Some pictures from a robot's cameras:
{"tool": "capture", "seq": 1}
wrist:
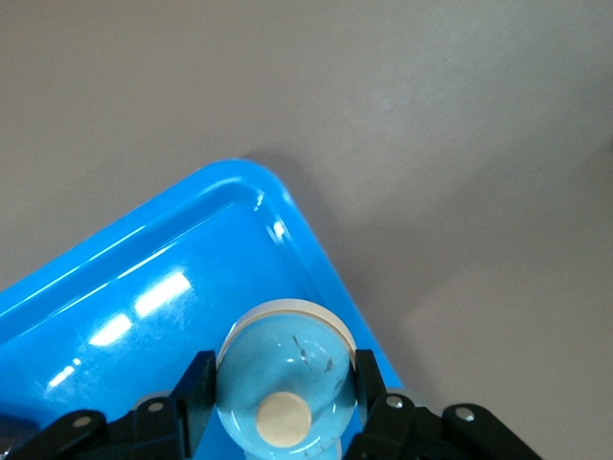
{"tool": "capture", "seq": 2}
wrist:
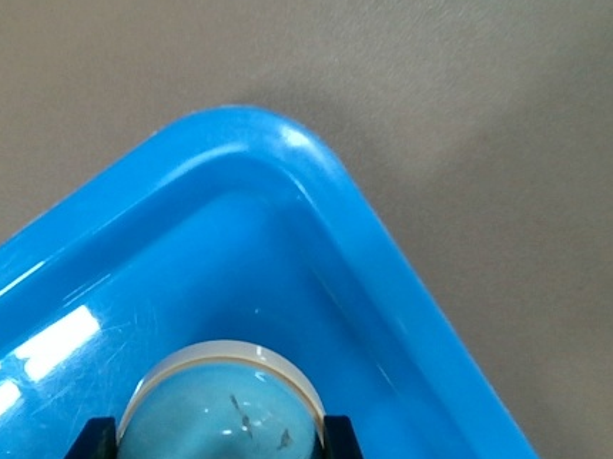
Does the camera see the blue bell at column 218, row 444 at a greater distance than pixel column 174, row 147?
No
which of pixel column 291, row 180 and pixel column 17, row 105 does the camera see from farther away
Pixel column 17, row 105 is farther.
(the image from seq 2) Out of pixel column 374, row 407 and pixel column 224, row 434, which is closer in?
The closer one is pixel column 224, row 434.
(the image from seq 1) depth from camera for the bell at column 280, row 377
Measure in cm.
About 12.6cm from the camera.
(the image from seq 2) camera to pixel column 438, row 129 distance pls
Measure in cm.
The camera is 18.6cm from pixel column 438, row 129.
